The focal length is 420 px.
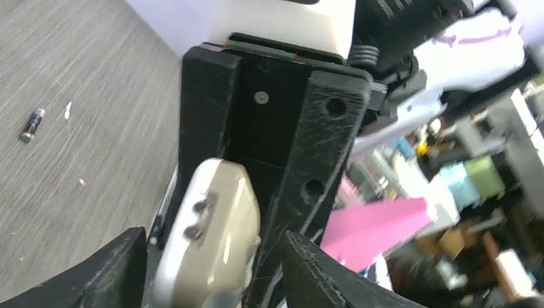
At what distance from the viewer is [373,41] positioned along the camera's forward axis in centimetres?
23.0

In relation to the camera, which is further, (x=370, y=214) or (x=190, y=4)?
(x=370, y=214)

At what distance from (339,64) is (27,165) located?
334 mm

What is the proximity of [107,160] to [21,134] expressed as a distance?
0.101 meters

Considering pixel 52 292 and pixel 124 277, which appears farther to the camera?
pixel 124 277

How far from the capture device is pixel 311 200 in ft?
0.539

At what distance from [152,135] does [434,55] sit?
0.353 m

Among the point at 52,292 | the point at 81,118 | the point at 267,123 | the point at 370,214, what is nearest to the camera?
the point at 52,292

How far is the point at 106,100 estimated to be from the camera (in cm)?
51.5

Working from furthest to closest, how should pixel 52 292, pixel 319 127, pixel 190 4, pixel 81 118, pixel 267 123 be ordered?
pixel 190 4
pixel 81 118
pixel 267 123
pixel 319 127
pixel 52 292

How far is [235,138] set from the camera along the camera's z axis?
18.8 centimetres

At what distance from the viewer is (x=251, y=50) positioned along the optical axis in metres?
0.170

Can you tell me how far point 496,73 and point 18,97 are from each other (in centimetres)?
47.5

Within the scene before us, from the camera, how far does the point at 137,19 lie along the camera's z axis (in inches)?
26.26

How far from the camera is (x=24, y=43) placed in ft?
1.476

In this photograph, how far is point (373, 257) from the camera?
82.2 cm

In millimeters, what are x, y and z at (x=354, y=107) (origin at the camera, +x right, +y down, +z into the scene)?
(29, -16, 156)

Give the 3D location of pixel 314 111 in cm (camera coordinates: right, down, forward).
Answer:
(1.5, -1.5, 15.9)

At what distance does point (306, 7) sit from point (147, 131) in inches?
16.75

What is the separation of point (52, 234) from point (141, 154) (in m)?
0.176

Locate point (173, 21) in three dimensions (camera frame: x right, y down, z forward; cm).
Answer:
(-16.7, -22.4, 71.5)

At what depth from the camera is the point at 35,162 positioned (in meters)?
0.388
